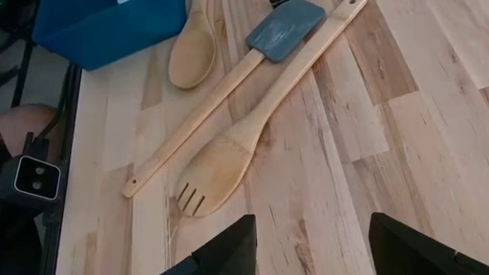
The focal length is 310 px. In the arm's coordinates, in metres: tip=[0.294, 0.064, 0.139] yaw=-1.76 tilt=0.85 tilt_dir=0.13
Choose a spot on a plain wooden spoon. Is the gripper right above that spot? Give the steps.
Plain wooden spoon: pixel (192, 45)
Where the gripper would land: (367, 272)
Gap right in the image ≈ -0.186 m
Gap up in the image ≈ 0.276 m
Image right, in the arm's axes = (cos(yaw), sin(yaw)) = (cos(-1.76), sin(-1.76)) = (-0.188, -0.982)
Image up, in the arm's axes = (-sin(yaw), cos(yaw)) = (0.982, -0.188)
Move = gap right · image right + gap up · image up = -0.186 · (-0.188, -0.982) + 0.276 · (0.982, -0.188) = (0.306, 0.131) m
Target = tip + move = (0.294, 0.064) + (0.306, 0.131) = (0.600, 0.195) m
Length of the move = √(0.306² + 0.131²) = 0.333 m
Lined up (within 0.02 m)? 0.333 ≥ 0.02, so no
